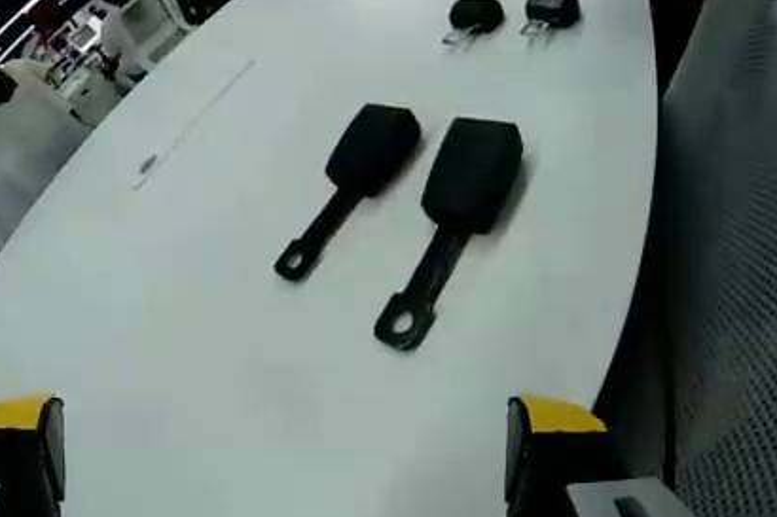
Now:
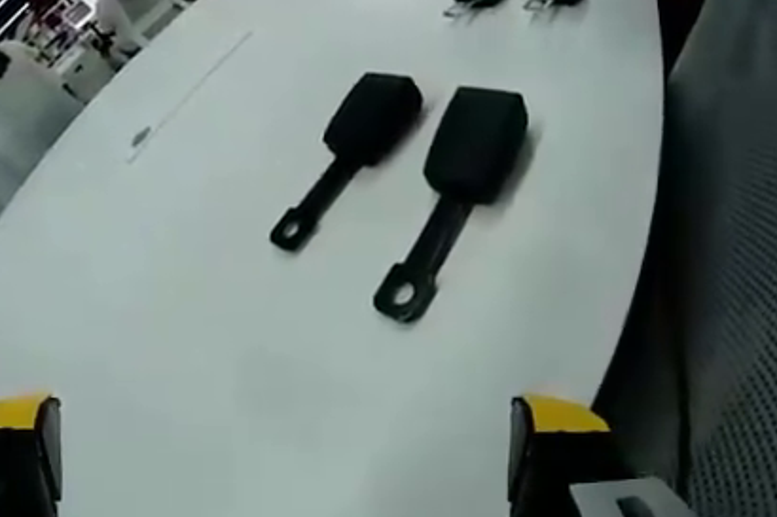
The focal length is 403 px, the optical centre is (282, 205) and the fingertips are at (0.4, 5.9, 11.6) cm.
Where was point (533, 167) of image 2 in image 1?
[527, 195]
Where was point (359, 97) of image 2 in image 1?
[359, 129]
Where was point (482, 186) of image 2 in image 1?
[478, 216]
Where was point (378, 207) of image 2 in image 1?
[378, 238]
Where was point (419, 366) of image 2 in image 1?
[418, 392]
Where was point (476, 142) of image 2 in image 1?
[473, 173]
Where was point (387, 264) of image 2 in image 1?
[387, 294]
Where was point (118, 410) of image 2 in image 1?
[125, 428]
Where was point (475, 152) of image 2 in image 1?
[471, 183]
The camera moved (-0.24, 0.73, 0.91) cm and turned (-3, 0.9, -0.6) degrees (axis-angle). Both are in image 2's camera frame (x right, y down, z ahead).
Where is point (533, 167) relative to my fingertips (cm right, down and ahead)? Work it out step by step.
Match in image 1: (527, 195)
Lens distortion: too large to triangulate
Estimated depth ≈ 21.1 cm
Right of the camera ≈ 15.3 cm
Down from the camera ≈ -2.3 cm
Offset = (right, down, depth) - fingertips = (15.3, -2.3, 21.1) - (0.4, 5.9, 11.6) = (14.9, -8.2, 9.5) cm
Between the fingers? no
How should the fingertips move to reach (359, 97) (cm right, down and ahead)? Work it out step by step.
Match in image 1: (359, 129)
Lens distortion: too large to triangulate
Estimated depth ≈ 29.5 cm
Right of the camera ≈ 5.8 cm
Down from the camera ≈ -8.2 cm
Offset = (right, down, depth) - fingertips = (5.8, -8.2, 29.5) - (0.4, 5.9, 11.6) = (5.4, -14.1, 17.9) cm
Between the fingers? no
